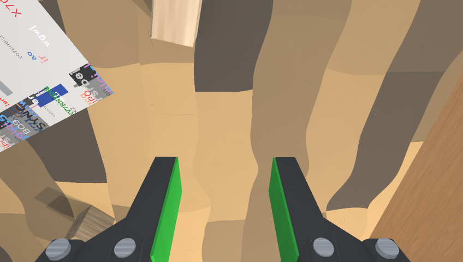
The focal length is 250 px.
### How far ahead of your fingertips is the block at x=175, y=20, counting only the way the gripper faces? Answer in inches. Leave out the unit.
4.2

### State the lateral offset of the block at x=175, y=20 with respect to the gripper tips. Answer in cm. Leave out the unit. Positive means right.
-3.2

